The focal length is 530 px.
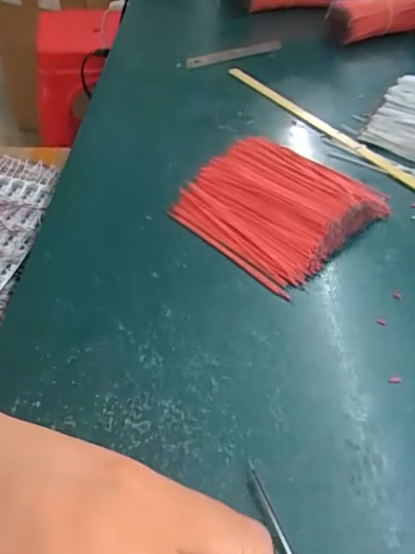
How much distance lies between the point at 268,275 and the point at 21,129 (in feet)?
6.412

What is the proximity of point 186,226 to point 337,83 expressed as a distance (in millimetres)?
244

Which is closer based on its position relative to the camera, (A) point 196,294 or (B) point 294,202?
(A) point 196,294

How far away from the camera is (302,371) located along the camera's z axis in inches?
8.80

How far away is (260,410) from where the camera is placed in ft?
0.685

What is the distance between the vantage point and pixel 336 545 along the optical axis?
0.171m

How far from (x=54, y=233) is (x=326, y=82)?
289 mm

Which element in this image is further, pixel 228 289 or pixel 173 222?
pixel 173 222

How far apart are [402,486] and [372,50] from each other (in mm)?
412

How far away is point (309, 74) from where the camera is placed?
0.466m

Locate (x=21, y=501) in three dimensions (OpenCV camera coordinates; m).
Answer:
(-0.036, 0.044, 0.101)

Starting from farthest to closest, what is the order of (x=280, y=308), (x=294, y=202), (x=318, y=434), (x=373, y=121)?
(x=373, y=121) > (x=294, y=202) > (x=280, y=308) > (x=318, y=434)

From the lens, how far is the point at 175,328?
23.8 centimetres

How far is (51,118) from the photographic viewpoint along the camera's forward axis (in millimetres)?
1398

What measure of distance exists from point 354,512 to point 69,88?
4.125 feet

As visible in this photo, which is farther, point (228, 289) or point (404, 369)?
point (228, 289)

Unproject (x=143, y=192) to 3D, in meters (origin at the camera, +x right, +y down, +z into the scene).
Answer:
(-0.037, -0.049, 0.313)

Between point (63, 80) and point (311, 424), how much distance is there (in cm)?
121.8

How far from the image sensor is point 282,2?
55.5 centimetres

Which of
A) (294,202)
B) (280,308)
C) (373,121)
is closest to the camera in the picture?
(280,308)

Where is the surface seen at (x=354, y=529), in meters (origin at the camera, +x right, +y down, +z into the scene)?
(0.049, 0.085, 0.175)

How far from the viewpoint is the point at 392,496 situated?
18.3cm

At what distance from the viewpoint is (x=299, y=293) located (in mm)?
260
